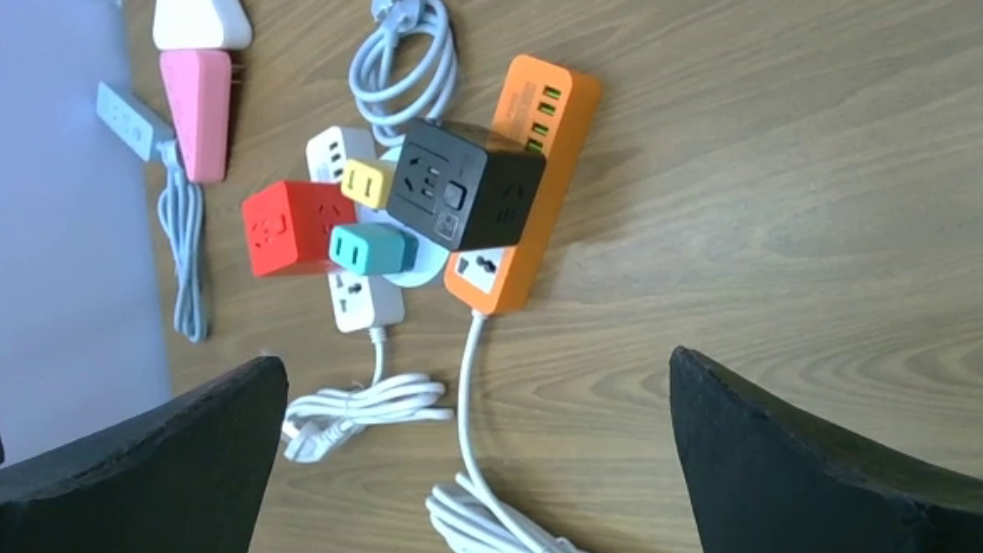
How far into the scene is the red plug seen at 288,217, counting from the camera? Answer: 46.1 cm
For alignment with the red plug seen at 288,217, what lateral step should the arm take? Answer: 14.0 cm left
